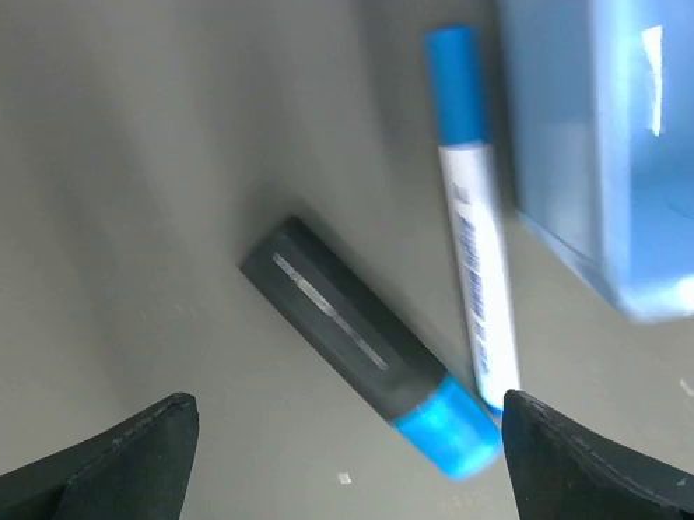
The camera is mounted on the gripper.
The white-blue pen is approximately 1.4 cm in width.
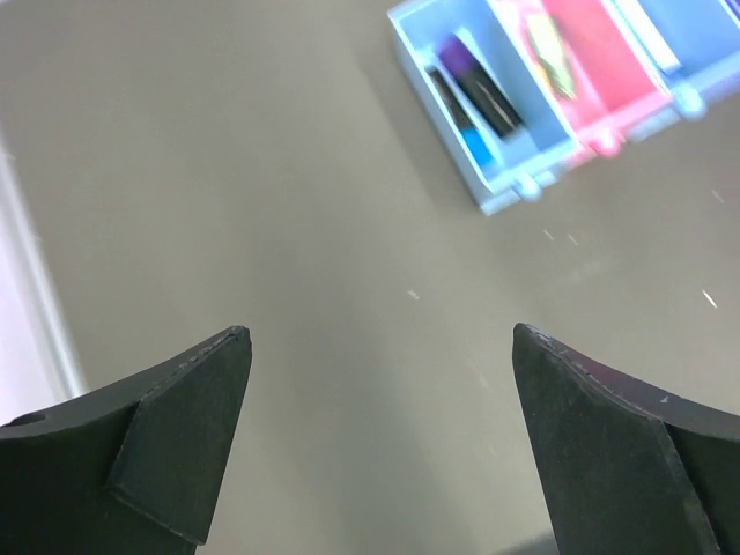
The purple marker seen at (474, 81) is approximately 2.6 cm in width.
